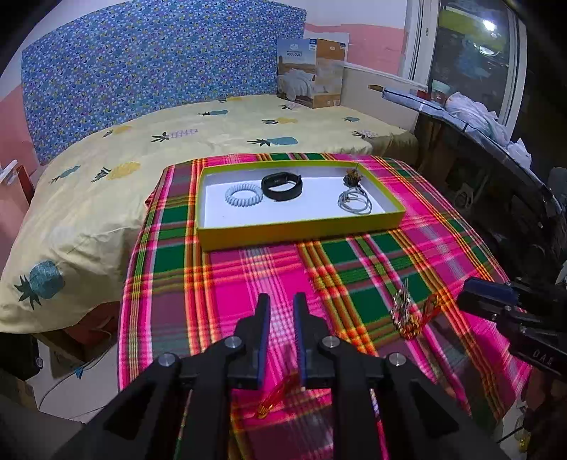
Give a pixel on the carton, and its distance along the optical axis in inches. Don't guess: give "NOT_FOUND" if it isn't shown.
312,71, 41 inches
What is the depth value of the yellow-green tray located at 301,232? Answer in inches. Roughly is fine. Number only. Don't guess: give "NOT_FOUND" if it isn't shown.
10
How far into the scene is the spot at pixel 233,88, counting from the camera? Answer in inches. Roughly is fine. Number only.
47
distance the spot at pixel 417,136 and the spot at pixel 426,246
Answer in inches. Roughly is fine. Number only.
46
